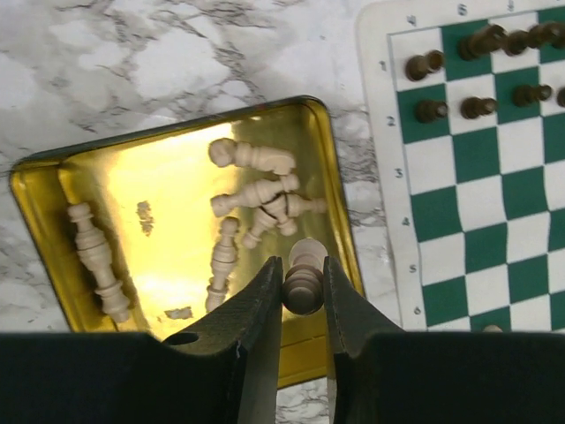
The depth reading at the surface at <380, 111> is 260 mm.
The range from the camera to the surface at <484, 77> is 260 mm.
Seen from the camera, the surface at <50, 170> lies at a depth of 245 mm.
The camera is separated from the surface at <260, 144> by 258 mm.
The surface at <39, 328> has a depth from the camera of 276 mm.
